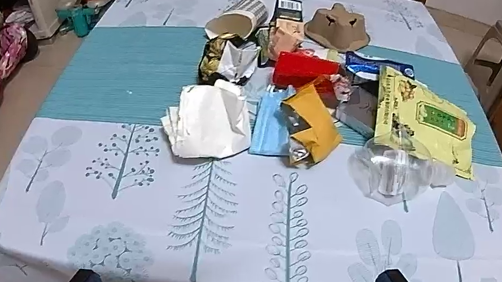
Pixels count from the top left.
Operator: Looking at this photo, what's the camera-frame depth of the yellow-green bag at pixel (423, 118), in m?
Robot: about 0.403 metres
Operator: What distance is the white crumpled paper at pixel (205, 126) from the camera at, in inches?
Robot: about 15.5 inches
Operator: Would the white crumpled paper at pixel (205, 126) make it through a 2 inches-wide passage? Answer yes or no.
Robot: no
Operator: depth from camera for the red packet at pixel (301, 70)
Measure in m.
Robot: about 0.431 metres
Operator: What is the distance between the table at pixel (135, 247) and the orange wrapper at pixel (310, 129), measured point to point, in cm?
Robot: about 23.3 centimetres
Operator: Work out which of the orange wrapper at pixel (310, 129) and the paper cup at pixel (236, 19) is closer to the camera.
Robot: the orange wrapper
